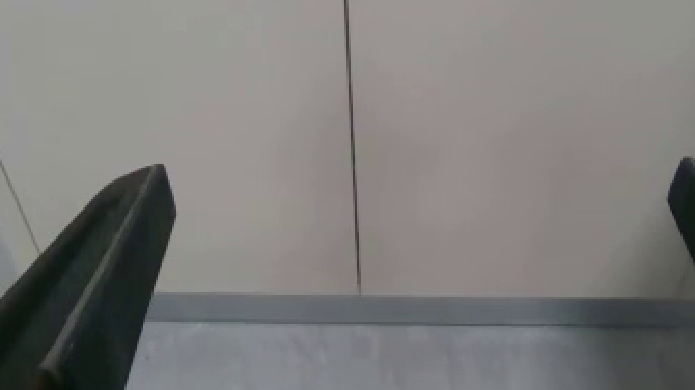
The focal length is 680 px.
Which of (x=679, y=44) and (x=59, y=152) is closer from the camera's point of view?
(x=679, y=44)

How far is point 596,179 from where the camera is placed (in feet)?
2.402

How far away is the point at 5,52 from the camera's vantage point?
68.2cm

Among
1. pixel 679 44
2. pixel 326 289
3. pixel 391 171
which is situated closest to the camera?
pixel 679 44

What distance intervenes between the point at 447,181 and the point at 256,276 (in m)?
0.277

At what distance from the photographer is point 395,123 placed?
2.318 ft

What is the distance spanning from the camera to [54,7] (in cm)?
65.0

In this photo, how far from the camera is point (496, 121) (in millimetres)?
697

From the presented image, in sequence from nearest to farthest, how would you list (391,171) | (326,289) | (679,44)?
(679,44)
(391,171)
(326,289)

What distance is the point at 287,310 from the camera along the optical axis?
96.7 centimetres

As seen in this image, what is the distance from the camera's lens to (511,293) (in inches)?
33.41

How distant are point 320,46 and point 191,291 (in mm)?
386

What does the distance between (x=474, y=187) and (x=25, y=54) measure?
483 millimetres

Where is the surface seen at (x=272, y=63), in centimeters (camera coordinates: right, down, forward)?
(-7.3, -12.9, 67.3)

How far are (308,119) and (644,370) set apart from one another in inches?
22.16

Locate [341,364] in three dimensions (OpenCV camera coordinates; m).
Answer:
(-0.008, 0.231, 0.917)

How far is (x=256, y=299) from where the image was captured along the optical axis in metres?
0.959

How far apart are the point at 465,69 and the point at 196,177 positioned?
0.319 meters

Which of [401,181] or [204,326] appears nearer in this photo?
[401,181]

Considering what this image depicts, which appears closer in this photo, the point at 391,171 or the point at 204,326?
the point at 391,171

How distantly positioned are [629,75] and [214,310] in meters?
0.632

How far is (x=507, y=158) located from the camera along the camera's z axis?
0.725 meters

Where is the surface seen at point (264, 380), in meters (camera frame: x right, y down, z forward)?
(-0.110, 0.248, 0.899)
